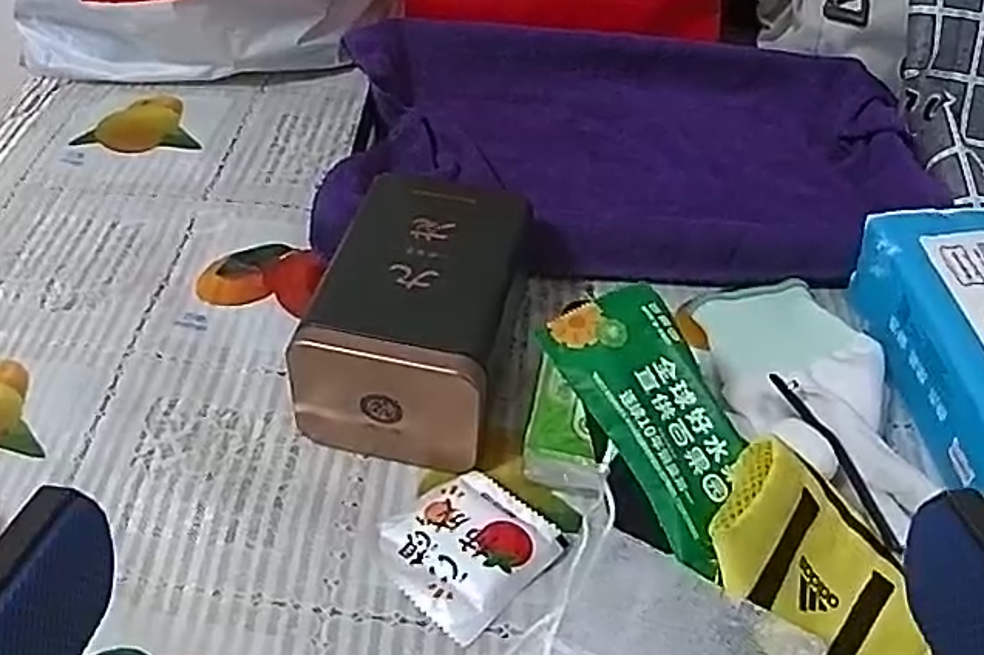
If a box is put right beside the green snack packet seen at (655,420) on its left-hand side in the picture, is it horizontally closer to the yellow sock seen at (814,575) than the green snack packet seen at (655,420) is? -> no
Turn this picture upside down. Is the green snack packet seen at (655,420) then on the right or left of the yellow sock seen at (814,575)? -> right
